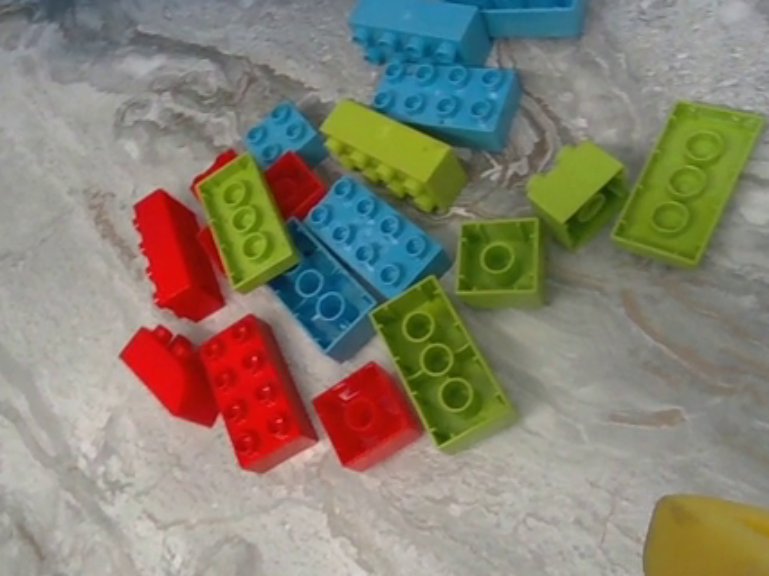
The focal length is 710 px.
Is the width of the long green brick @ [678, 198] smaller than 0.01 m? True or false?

False

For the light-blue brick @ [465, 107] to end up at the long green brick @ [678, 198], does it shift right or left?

Right

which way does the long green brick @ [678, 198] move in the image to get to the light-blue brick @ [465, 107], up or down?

Up

